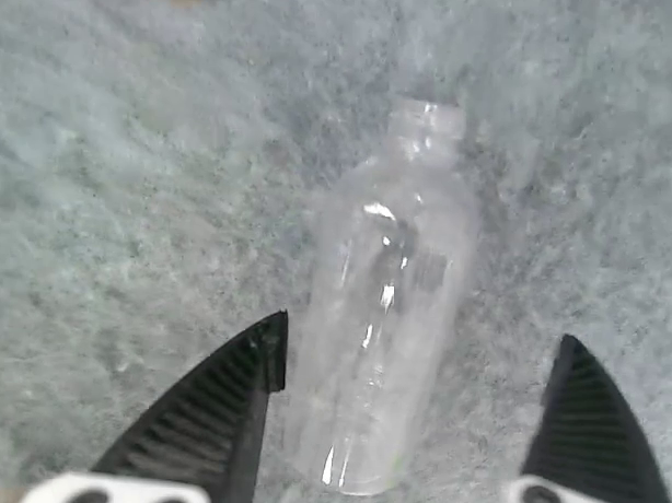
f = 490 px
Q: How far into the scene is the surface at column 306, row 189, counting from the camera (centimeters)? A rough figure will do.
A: The surface at column 306, row 189 appears at a camera distance of 15 centimeters.
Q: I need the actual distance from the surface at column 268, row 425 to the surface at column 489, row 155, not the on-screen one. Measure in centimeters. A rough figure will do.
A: The Euclidean distance from the surface at column 268, row 425 to the surface at column 489, row 155 measures 12 centimeters.
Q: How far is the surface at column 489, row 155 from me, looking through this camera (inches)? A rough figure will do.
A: The estimated depth of the surface at column 489, row 155 from the camera is 6 inches.
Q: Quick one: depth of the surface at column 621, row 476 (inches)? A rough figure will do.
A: The camera sees the surface at column 621, row 476 at a depth of 3 inches.
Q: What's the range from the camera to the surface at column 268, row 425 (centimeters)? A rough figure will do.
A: From where the picture was taken, the surface at column 268, row 425 is about 18 centimeters away.
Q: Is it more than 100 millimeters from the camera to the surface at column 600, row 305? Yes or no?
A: Yes.
